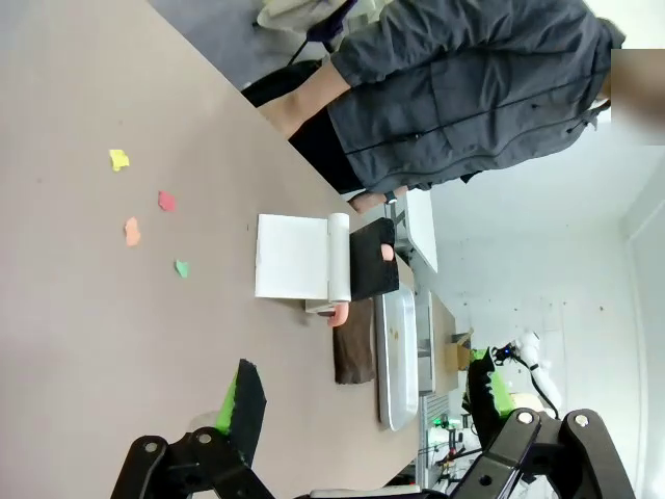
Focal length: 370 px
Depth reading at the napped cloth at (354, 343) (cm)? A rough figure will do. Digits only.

66

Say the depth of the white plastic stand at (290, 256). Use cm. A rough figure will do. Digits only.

45

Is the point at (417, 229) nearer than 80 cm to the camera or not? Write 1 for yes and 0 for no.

0

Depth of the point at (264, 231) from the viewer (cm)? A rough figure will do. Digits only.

45

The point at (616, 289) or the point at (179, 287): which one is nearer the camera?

point at (179, 287)

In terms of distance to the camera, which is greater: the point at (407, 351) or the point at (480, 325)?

point at (480, 325)

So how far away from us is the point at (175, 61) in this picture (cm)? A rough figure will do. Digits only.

33

